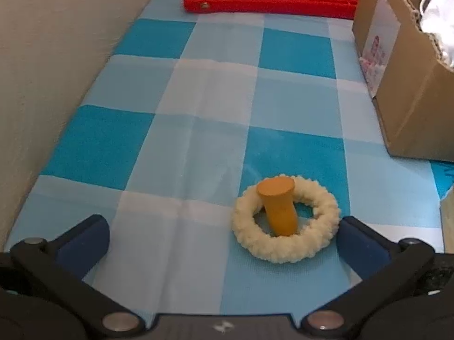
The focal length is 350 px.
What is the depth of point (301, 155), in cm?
18.5
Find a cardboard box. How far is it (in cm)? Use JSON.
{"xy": [436, 111], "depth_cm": 14.9}
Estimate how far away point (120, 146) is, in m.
0.187
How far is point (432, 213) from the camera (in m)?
0.158
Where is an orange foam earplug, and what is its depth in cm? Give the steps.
Pixel: (274, 190)
Edges: (274, 177), (280, 235)
Apparent size = √((280 - 274)² + (235 - 177)²) = 58 px
Actual size ≈ 2.5 cm
Distance from the camera = focal length × actual size / apparent size = 350 × 2.5 / 58 = 15.1 cm
